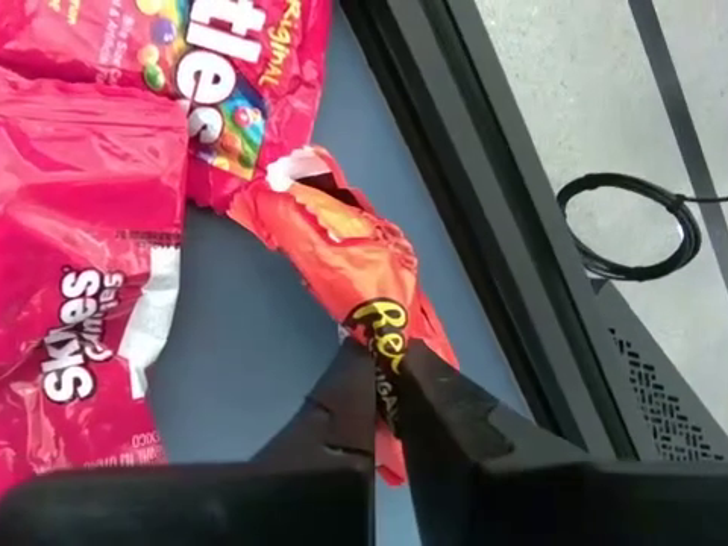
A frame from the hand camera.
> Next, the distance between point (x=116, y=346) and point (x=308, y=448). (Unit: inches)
2.0 in.
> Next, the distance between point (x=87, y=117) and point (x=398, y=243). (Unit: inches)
2.4 in.
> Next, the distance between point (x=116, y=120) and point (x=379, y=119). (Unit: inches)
2.3 in.
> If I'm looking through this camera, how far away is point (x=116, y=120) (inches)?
3.3 in.
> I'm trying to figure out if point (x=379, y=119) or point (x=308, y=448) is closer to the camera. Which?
Point (x=308, y=448).
